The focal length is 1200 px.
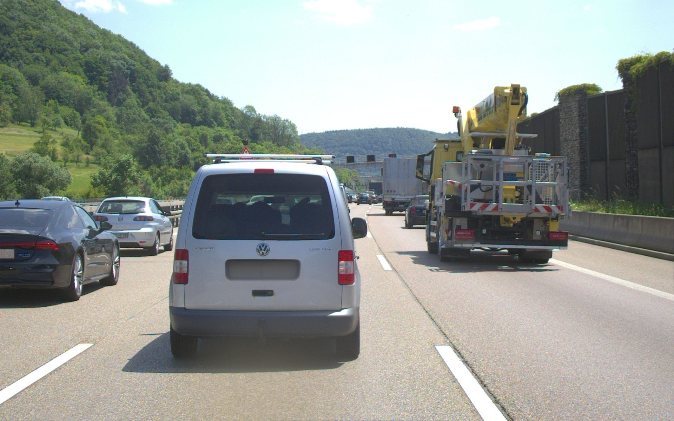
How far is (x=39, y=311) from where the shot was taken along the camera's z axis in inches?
611

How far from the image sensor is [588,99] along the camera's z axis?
2082 inches

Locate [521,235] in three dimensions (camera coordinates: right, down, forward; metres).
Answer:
(3.99, 0.63, 25.72)

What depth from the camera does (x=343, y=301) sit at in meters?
10.2

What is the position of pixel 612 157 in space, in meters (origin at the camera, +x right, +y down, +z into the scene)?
(11.89, -2.08, 51.47)

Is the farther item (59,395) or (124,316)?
(124,316)

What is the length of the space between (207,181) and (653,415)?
415 cm

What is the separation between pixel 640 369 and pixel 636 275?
1273 centimetres

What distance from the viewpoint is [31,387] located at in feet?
31.3

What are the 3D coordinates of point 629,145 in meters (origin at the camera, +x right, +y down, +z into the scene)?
(12.19, -2.51, 49.80)

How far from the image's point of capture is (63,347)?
11948 mm

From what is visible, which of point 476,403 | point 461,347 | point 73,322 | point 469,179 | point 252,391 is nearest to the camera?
point 476,403

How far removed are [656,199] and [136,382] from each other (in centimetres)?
3260

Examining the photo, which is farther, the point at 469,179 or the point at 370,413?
the point at 469,179

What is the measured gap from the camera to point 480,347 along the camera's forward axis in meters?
12.0

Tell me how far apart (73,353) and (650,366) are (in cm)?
537

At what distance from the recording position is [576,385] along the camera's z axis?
9.83 metres

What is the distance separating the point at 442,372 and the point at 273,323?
154 cm

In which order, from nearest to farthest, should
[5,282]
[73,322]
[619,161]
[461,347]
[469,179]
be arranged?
[461,347]
[73,322]
[5,282]
[469,179]
[619,161]

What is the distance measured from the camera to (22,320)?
14.6 metres

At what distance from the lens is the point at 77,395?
9.15 m

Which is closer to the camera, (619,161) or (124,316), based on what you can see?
(124,316)

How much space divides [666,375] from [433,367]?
2.01m
